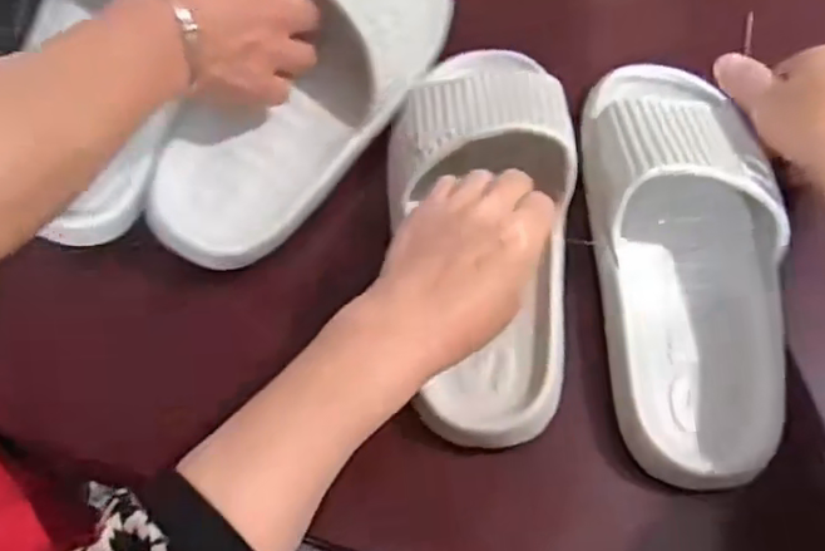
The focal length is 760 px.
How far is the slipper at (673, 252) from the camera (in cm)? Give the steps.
Edge pixels: (664, 67), (721, 491)
Physical span across the line of sight ≈ 24.7 cm
Span in the image = √((721 - 664)² + (491 - 67)²) = 428 px
Distance from the camera = focal length · physical span / span in the image = 760 · 24.7 / 428 = 43.9 cm
